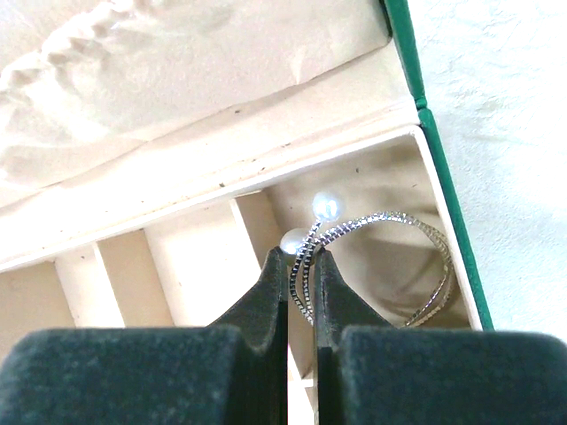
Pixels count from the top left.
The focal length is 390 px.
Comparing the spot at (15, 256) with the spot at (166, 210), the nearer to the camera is the spot at (166, 210).
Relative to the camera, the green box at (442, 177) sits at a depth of 4 in.
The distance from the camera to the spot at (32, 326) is 8 in.
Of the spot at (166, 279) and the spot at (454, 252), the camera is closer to the spot at (454, 252).
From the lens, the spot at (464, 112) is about 6 in away.
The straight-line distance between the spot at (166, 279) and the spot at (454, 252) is 6 in.
